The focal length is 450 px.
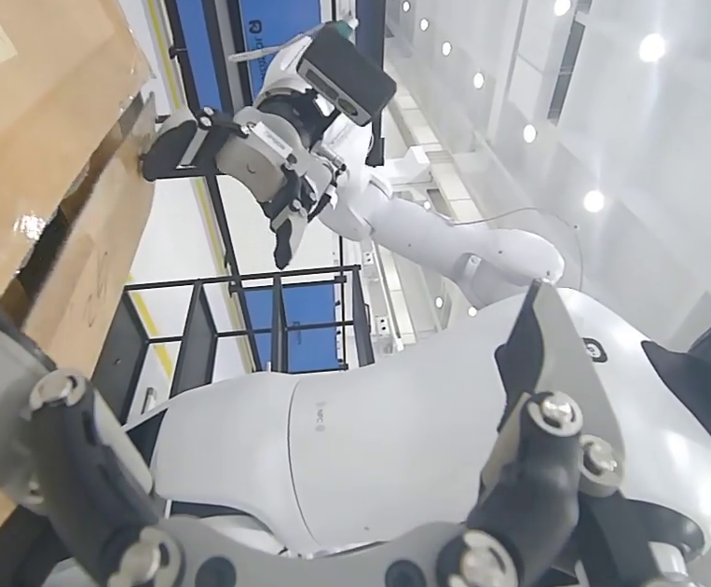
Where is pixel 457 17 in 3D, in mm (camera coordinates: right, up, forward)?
(1289, 3464, 5462)

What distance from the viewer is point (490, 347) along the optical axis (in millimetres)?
528

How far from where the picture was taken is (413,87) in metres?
6.021

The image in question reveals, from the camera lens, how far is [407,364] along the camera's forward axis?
574 mm

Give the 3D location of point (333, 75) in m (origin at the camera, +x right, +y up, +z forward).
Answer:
(-0.015, 0.147, 0.293)

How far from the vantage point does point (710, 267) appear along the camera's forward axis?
396.4 cm

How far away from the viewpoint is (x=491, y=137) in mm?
5419

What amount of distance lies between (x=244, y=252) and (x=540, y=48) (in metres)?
3.752

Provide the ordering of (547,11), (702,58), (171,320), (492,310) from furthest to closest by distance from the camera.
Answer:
(547,11)
(702,58)
(171,320)
(492,310)

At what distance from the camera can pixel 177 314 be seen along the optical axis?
2.693m

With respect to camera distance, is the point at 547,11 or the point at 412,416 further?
the point at 547,11

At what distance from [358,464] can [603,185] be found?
193.22 inches

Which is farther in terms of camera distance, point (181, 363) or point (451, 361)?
point (181, 363)

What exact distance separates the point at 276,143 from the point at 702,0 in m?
4.492

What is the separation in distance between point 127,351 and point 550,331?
1.943 meters

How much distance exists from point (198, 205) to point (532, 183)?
3838 mm

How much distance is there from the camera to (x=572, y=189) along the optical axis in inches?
191.23

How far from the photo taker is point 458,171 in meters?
5.706

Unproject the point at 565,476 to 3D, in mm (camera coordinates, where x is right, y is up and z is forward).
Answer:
(33, -29, 73)

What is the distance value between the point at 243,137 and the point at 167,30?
118.00 inches

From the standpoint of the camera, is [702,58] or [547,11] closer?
[702,58]

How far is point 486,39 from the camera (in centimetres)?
518.5

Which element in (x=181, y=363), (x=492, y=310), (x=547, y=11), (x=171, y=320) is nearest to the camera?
(x=492, y=310)
